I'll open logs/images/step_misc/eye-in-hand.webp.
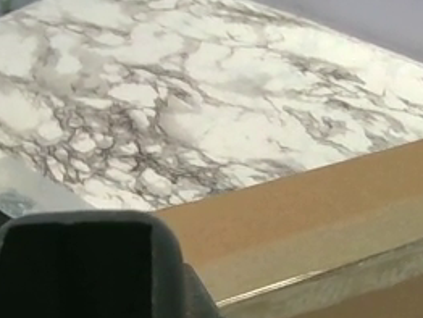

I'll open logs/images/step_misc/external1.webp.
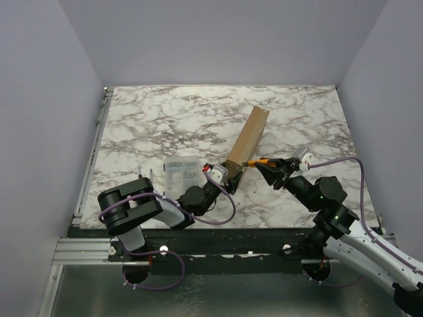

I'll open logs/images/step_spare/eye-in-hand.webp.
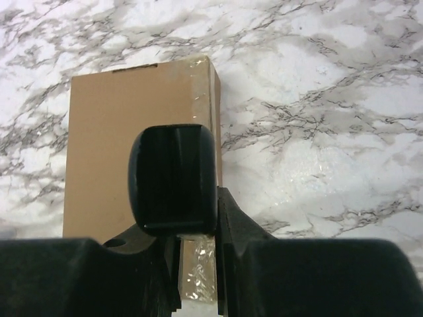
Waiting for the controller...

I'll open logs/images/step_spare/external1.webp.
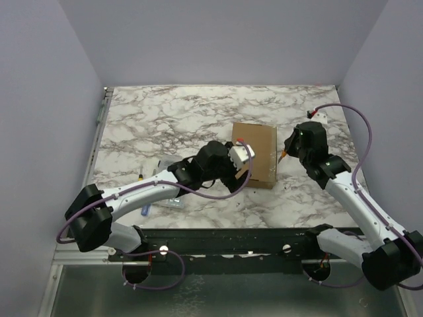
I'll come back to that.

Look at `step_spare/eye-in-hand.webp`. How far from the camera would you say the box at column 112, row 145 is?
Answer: 30.1 cm
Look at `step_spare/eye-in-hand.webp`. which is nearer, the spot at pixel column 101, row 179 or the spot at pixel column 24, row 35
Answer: The spot at pixel column 101, row 179
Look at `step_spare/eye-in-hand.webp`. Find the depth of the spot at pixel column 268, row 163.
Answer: 32.3 cm
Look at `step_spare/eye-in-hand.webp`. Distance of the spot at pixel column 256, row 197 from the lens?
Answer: 32.0 cm
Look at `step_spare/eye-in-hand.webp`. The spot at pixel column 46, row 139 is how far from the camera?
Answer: 40.0 cm
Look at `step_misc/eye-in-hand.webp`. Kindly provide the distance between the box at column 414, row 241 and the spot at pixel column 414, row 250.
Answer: 0.5 cm
